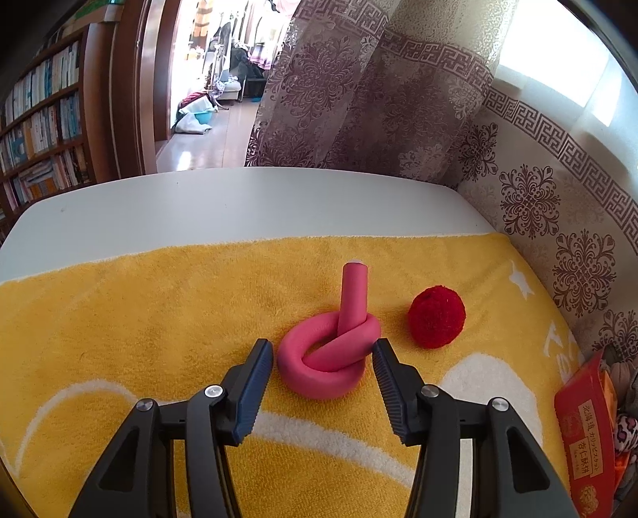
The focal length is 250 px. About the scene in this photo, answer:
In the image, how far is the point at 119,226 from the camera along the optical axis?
16.5 centimetres

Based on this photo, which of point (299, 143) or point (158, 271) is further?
point (299, 143)

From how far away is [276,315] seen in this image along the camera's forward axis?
0.482ft

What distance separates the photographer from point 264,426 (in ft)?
0.339

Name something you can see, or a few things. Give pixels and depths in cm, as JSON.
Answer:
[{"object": "red pompom ball", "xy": [436, 316], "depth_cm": 13.9}, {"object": "white worktop", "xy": [199, 207], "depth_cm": 20.4}, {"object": "yellow towel", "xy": [139, 318], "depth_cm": 12.0}, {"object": "knotted pink foam tube", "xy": [328, 358], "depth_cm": 11.9}]

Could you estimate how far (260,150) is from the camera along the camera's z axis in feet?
1.066

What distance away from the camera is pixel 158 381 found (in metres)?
0.101

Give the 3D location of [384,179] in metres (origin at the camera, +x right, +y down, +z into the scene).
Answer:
(0.094, -0.155, 0.346)

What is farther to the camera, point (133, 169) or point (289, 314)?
point (133, 169)

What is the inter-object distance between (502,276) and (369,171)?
29.7 centimetres

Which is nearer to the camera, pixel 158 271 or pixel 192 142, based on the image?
pixel 158 271

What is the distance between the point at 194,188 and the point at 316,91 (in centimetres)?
20.6

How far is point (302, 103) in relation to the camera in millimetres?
271

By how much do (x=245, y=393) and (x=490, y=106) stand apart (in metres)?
0.523

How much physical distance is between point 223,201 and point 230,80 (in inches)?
140.11

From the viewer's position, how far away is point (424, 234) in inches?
10.31

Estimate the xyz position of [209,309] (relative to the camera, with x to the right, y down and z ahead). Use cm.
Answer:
(-6.9, 1.8, 13.8)

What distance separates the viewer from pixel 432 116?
0.294 meters
